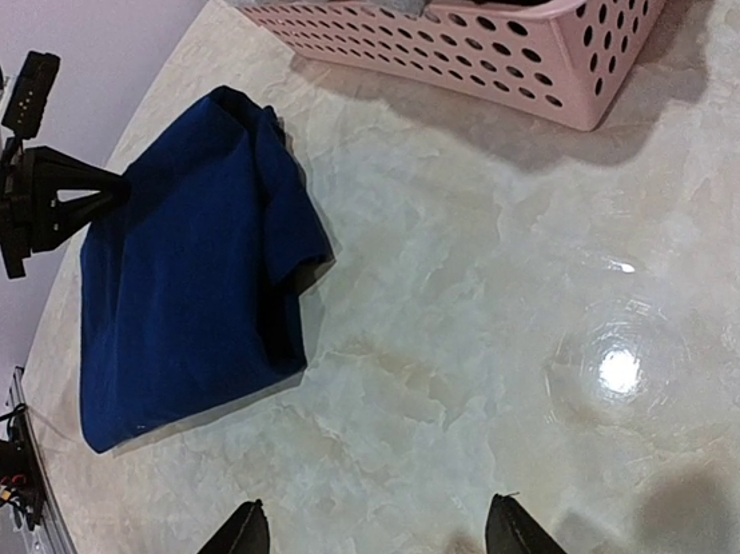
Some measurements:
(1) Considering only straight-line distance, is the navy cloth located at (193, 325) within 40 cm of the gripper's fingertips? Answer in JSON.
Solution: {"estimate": true}
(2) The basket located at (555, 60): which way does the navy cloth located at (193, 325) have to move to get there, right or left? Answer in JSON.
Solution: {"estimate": "right"}
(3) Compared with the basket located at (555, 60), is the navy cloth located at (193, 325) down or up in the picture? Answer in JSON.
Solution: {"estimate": "down"}
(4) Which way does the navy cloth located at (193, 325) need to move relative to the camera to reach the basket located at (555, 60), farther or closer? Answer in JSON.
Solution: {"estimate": "closer"}
